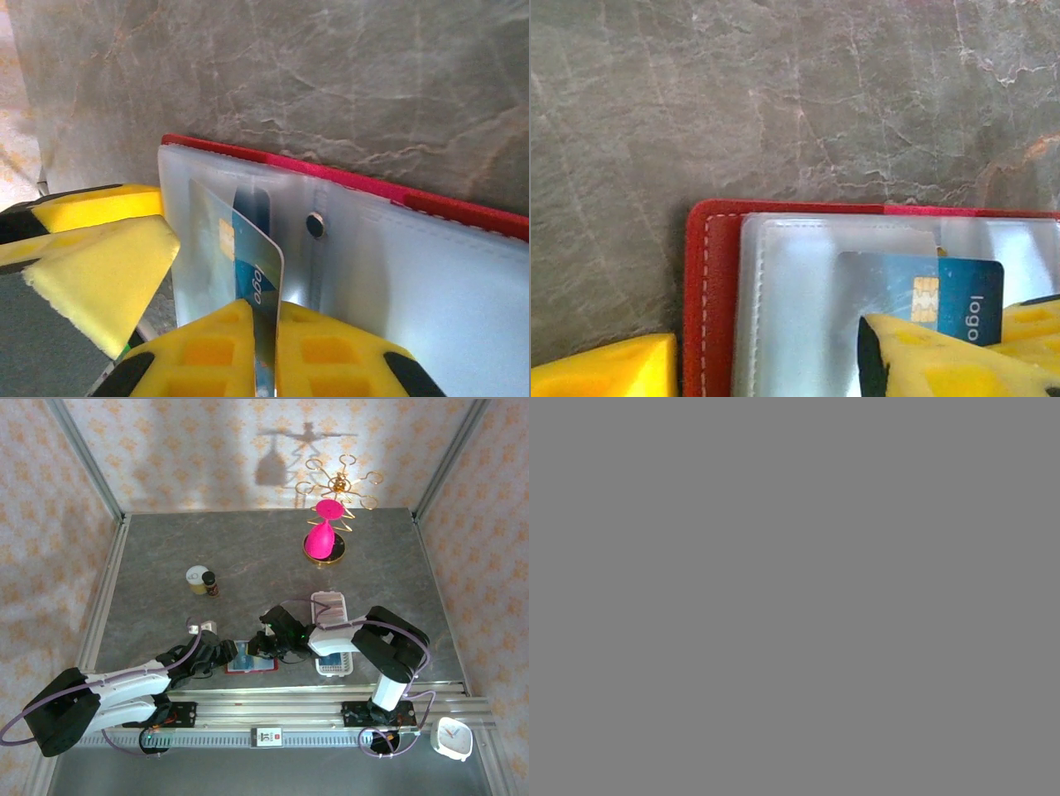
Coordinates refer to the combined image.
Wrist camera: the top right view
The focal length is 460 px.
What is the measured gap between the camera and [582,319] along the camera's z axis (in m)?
0.084

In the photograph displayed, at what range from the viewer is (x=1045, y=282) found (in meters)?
0.168

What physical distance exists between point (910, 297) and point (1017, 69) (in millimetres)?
110

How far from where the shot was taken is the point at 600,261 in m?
0.085

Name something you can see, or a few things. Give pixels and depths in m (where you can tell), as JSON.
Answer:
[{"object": "table", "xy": [752, 67], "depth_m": 0.104}, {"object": "clear sleeve", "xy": [798, 285]}, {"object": "red wallet", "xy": [708, 332], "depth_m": 0.094}]

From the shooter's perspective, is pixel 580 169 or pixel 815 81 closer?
pixel 580 169

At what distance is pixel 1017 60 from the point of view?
0.174 m

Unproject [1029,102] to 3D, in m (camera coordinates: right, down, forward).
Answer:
(0.091, -0.038, 0.179)

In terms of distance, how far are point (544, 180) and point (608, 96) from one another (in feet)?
0.065

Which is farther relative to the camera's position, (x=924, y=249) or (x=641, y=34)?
(x=924, y=249)

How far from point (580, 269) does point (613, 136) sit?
2.6cm

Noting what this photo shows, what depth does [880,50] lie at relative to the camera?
13.0 cm

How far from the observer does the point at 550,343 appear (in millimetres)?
80

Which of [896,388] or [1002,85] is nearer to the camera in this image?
[896,388]

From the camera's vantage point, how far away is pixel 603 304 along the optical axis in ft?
0.281

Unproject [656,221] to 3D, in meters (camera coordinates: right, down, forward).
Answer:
(-0.028, 0.005, 0.091)

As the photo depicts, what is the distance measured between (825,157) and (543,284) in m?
0.070

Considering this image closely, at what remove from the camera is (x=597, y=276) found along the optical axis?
0.279 ft
